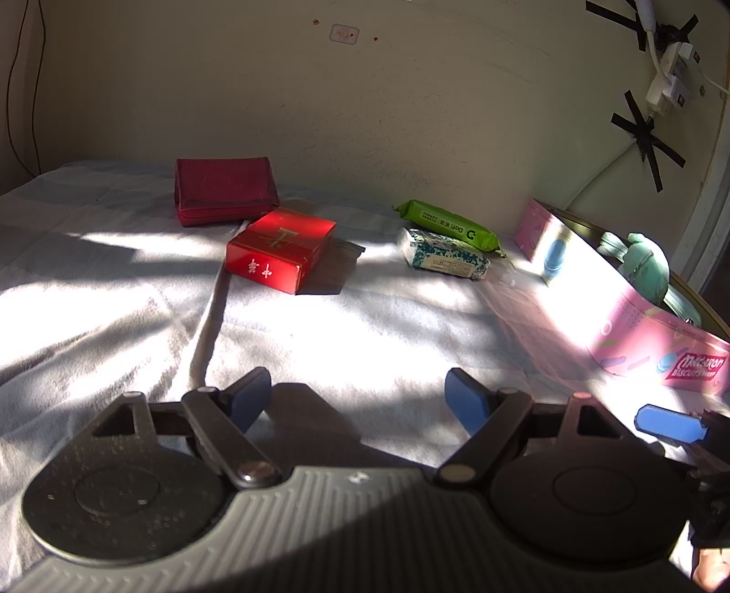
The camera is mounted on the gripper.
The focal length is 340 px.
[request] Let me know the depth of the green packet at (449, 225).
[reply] 34.8 centimetres
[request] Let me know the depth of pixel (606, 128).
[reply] 38.0 centimetres
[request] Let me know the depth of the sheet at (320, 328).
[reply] 20.5 centimetres
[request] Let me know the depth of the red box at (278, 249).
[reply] 22.8 centimetres
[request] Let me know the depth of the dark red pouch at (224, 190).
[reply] 29.1 centimetres
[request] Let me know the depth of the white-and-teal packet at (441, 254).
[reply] 28.9 centimetres
